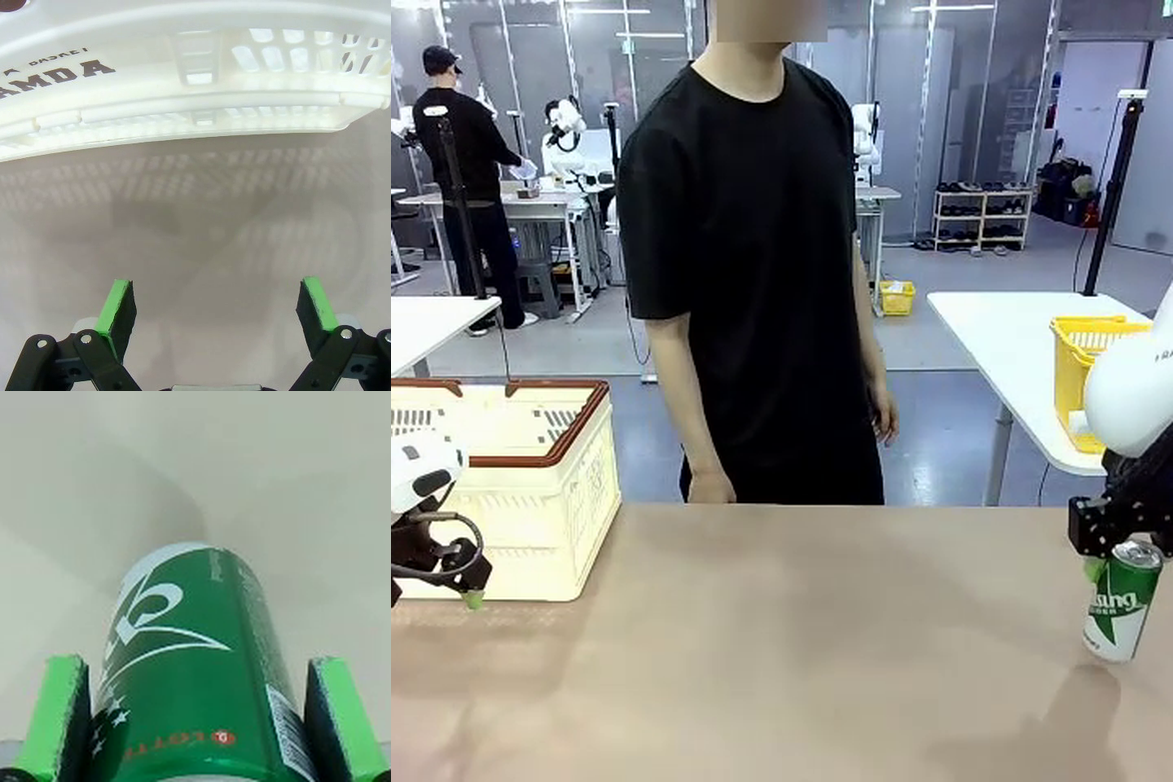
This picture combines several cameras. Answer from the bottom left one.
Seen from the camera, the green can at (191, 686) lies at a depth of 5.1 inches.
Pixel (306, 467) sits 10.0 inches from the camera.
By my estimate, pixel (118, 473) is 10.0 inches from the camera.
